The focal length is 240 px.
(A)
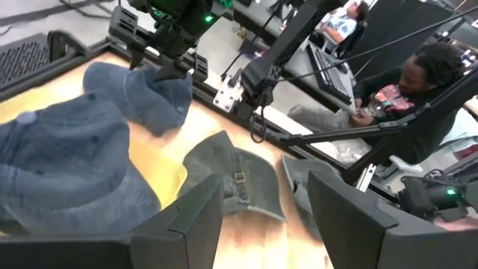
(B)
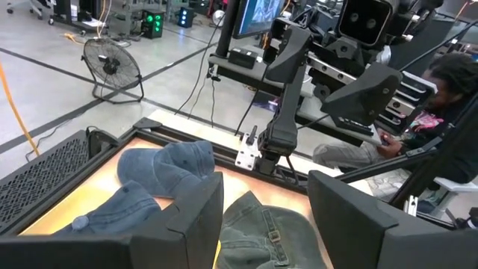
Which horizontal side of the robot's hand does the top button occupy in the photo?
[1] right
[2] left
2
